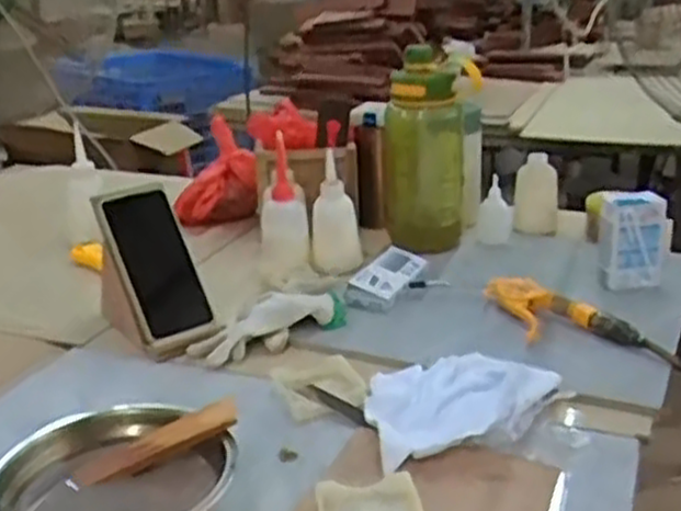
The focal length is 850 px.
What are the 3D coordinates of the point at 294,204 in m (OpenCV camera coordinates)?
(-0.059, -0.066, 1.100)

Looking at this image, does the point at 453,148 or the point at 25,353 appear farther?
the point at 453,148

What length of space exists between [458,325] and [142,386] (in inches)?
14.43

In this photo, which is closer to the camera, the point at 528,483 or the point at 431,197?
the point at 528,483

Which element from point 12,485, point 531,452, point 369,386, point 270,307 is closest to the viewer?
point 12,485

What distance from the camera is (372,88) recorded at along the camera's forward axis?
2.144m

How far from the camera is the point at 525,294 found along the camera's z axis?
0.965m

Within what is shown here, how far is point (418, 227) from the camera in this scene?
117.2cm

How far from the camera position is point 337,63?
94.84 inches

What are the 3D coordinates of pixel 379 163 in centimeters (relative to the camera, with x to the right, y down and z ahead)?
(5.7, -13.3, 122.7)

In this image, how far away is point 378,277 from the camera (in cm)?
101.6

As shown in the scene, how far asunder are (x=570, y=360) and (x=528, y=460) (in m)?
0.231

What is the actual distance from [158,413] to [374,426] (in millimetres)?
185

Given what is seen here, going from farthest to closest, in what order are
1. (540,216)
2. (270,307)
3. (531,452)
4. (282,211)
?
(540,216) > (282,211) > (270,307) > (531,452)

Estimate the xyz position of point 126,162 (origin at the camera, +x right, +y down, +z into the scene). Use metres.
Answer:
(-0.627, -0.273, 2.523)

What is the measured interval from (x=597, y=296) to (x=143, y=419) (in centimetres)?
63.6

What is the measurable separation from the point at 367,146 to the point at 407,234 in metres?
0.149

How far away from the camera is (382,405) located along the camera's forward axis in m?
0.766

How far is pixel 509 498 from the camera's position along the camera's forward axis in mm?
660

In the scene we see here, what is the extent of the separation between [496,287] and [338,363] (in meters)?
0.230

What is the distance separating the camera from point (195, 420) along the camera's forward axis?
2.199ft

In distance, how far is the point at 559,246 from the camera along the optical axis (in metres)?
1.134

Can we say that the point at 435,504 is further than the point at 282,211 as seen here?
No
